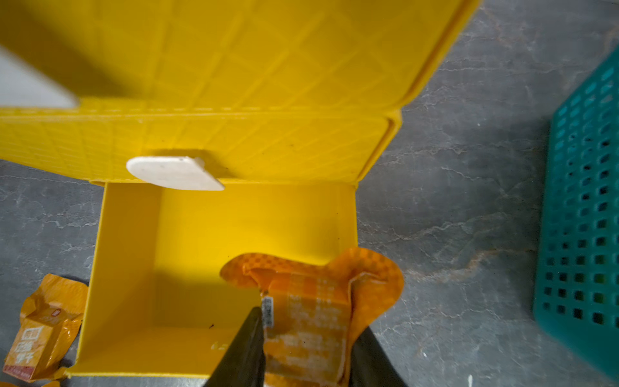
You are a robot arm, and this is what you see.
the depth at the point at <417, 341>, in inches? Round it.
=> 7 inches.
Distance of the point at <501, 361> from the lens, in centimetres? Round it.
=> 17 centimetres.
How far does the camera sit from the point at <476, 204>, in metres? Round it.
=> 0.20 metres.
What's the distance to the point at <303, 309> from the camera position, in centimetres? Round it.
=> 7 centimetres.
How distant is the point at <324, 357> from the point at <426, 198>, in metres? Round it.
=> 0.18 metres.
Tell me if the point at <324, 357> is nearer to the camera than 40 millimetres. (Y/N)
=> N.
